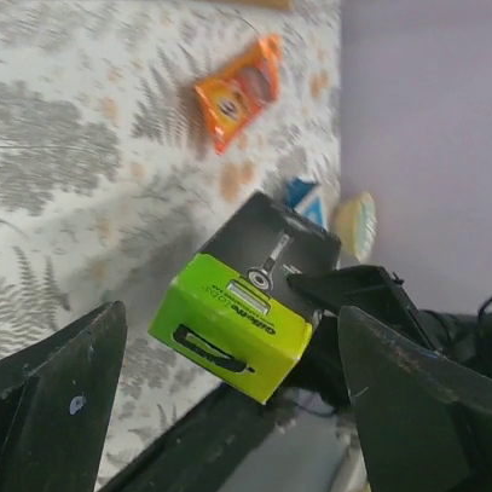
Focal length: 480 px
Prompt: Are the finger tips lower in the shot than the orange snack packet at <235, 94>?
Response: yes

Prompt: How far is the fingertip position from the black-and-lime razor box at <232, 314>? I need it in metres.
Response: around 0.164 meters

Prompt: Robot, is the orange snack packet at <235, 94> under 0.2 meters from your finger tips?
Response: no

